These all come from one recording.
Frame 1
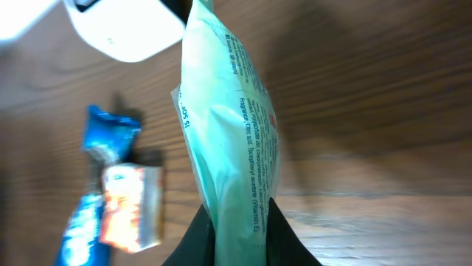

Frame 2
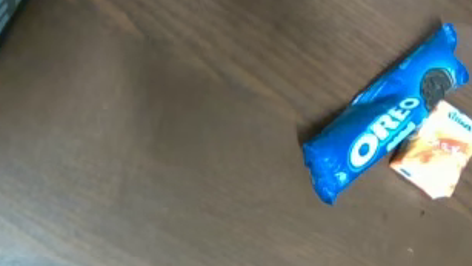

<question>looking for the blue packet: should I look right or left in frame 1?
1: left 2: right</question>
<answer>1</answer>
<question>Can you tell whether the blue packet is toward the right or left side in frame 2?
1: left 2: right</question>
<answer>2</answer>
